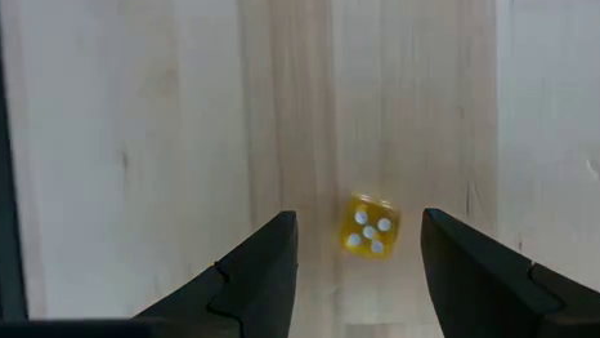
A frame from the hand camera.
**Question:** What's the distance to point (x=74, y=26) from the camera position? Answer in millimetres.
**Answer:** 123

**Question:** What's the distance to point (x=117, y=129) from the camera position? Answer in millimetres.
**Answer:** 124

**Question:** What's the distance to point (x=283, y=43) from the camera position? Answer in millimetres.
**Answer:** 115

**Question:** What's the distance to point (x=523, y=218) from the camera position? Answer in millimetres.
**Answer:** 111

**Question:** What's the distance to point (x=271, y=69) from the camera position? Answer in millimetres.
**Answer:** 117

**Question:** What's the distance to point (x=554, y=137) from the camera position? Answer in millimetres.
**Answer:** 108

